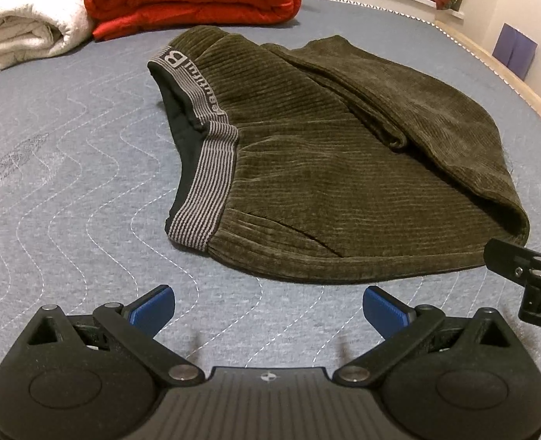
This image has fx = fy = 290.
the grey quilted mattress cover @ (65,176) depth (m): 0.292
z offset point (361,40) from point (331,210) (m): 0.394
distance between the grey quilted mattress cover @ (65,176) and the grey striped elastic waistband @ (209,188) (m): 0.201
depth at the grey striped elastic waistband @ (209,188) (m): 0.265
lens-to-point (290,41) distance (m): 0.597
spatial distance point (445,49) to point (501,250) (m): 1.074
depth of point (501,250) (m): 0.122
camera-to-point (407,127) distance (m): 0.333
